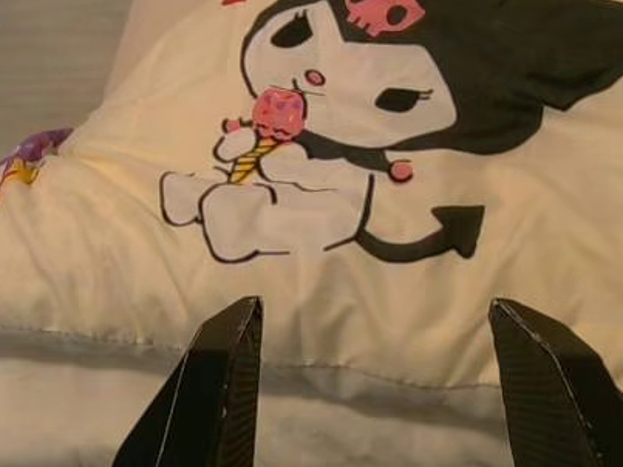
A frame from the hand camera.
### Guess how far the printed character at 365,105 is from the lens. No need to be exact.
approx. 271 millimetres

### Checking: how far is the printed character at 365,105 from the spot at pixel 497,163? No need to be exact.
approx. 64 millimetres

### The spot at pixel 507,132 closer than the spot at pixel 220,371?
no

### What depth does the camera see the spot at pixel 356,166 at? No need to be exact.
approx. 251 millimetres

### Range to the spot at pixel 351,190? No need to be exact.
approx. 244 millimetres

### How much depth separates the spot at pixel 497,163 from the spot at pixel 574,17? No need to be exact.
approx. 36 millimetres

